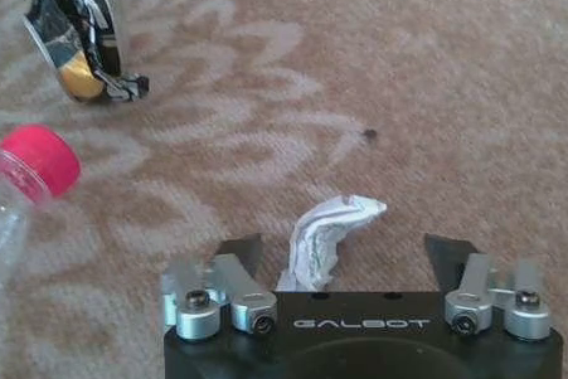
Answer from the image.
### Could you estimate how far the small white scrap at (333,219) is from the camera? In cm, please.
Looks like 22.1 centimetres.

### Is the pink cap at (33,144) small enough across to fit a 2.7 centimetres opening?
yes

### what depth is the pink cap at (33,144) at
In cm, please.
That's 19.5 centimetres.

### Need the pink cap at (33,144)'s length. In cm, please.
Somewhere around 3.1 centimetres.

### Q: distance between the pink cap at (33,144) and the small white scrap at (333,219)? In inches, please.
Close to 5.0 inches.

